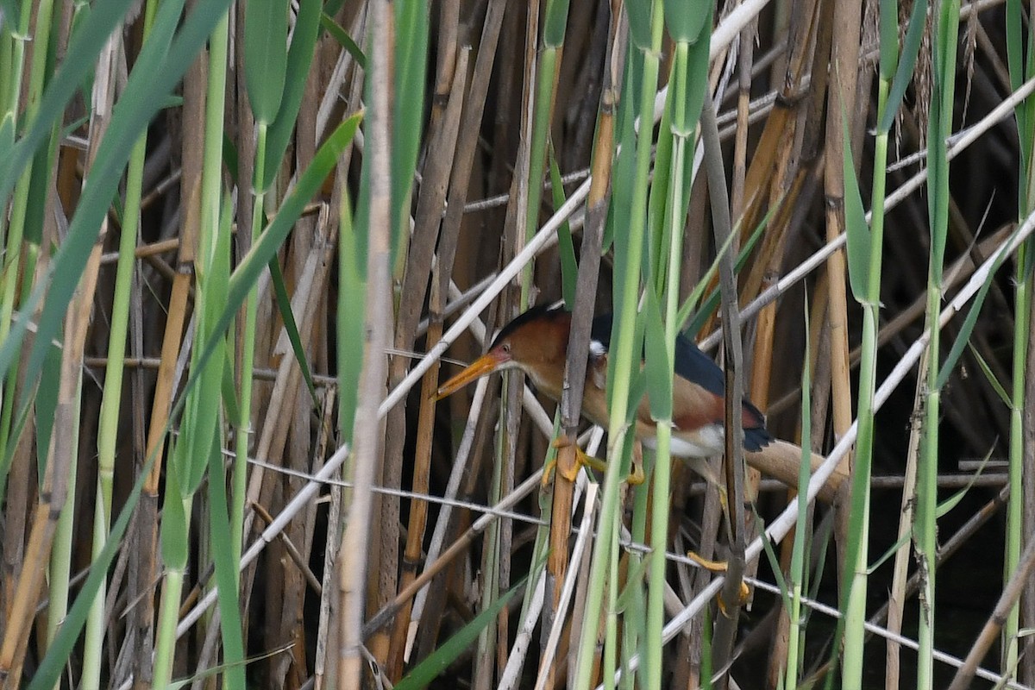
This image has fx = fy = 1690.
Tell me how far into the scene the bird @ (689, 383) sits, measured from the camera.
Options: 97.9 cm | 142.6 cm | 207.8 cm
97.9 cm
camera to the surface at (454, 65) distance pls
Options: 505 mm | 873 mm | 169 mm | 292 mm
873 mm
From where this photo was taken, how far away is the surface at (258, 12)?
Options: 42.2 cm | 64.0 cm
64.0 cm
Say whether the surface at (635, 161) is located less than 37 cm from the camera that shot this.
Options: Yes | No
No
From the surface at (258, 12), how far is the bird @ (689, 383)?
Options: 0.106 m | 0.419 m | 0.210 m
0.419 m
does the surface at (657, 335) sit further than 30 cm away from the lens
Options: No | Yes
Yes
